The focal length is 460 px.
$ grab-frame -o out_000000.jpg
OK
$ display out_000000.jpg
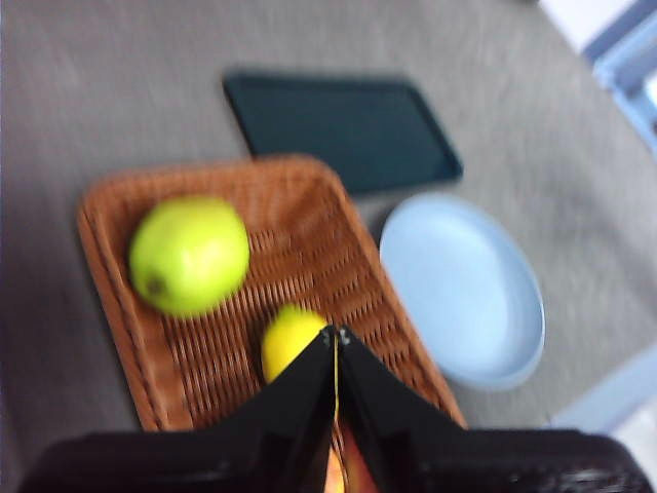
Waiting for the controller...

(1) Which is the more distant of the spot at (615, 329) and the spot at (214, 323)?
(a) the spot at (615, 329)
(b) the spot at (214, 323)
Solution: a
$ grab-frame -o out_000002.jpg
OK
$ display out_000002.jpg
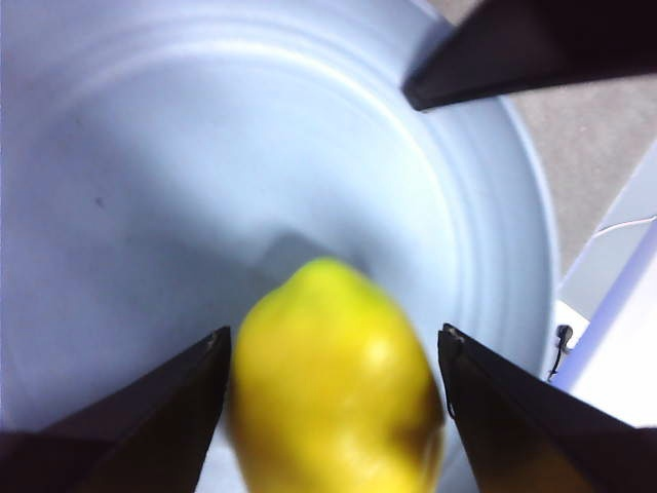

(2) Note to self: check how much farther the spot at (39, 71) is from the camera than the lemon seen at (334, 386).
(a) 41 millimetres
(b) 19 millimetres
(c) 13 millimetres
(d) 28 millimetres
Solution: a
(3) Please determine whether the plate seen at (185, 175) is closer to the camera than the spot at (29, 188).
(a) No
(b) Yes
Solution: a
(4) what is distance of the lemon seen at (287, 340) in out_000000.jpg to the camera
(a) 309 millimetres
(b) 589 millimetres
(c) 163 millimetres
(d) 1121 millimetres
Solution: a
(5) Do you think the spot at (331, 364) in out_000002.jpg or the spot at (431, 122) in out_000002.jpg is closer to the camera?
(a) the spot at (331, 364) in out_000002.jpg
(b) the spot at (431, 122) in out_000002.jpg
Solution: a
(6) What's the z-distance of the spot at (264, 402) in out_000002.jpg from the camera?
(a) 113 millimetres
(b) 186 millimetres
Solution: a
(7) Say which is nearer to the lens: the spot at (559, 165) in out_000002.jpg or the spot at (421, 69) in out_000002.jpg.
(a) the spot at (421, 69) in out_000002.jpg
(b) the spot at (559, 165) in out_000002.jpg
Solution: a
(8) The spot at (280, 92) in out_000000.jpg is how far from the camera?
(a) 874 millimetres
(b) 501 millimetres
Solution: b
